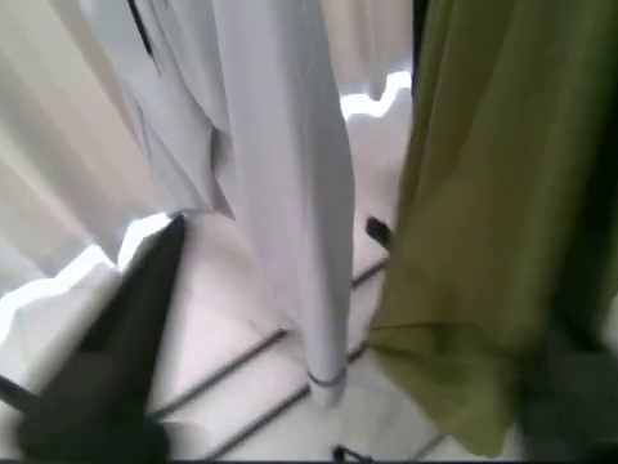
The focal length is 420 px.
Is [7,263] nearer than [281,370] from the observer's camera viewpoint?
No

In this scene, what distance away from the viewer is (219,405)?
2.825 feet

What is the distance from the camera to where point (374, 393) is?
2.713 feet

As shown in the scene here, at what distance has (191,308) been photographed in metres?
1.038

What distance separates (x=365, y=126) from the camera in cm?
139.3

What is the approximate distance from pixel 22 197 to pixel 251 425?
76.8 centimetres

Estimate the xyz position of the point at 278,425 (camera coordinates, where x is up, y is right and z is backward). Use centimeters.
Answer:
(-37.9, -6.0, -81.2)

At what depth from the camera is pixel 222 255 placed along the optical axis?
1129 millimetres

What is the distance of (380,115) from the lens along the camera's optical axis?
1.438 m

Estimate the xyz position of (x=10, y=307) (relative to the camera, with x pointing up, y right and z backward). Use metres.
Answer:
(-0.208, -0.823, -1.098)

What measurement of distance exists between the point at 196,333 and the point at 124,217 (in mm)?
426

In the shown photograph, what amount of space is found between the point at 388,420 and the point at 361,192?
24.60 inches

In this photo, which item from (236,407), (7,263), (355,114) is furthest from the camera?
(355,114)

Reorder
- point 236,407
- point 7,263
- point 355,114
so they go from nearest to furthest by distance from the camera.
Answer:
point 236,407, point 7,263, point 355,114

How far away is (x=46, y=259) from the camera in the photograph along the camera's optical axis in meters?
1.098

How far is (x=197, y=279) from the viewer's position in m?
1.097

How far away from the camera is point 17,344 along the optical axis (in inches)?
40.54

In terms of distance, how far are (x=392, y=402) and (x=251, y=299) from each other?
40.1 cm

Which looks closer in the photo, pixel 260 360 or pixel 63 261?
pixel 260 360

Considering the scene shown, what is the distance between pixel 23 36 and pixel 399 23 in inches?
42.07

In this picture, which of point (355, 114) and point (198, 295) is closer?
point (198, 295)

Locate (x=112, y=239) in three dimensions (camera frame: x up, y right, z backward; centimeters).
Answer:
(-2.1, -56.6, -117.1)

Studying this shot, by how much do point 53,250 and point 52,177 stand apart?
22.5 cm
